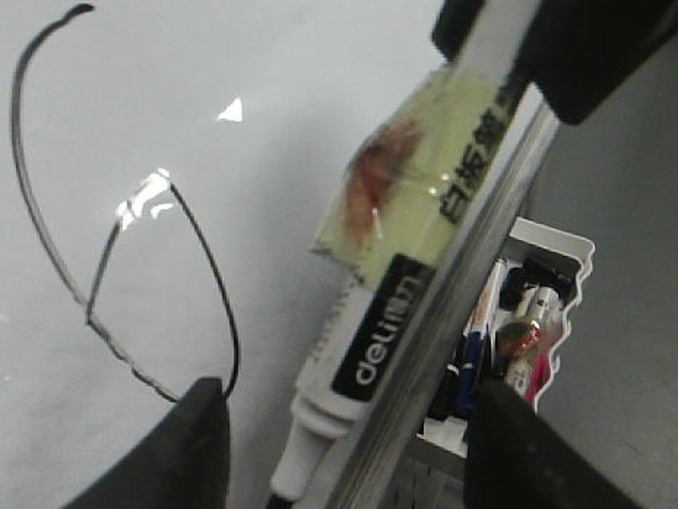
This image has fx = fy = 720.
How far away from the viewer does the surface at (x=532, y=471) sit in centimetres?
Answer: Around 8.7 centimeters.
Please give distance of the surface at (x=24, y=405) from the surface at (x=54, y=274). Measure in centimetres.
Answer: Around 3.5 centimeters.
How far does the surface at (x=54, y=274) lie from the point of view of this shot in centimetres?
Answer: Around 19.6 centimeters.
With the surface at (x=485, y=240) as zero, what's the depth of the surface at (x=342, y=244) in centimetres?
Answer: Around -20.7 centimeters.
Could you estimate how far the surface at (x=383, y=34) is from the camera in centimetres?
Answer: Around 31.3 centimeters.
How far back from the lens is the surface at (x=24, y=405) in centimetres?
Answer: Around 18.4 centimeters.
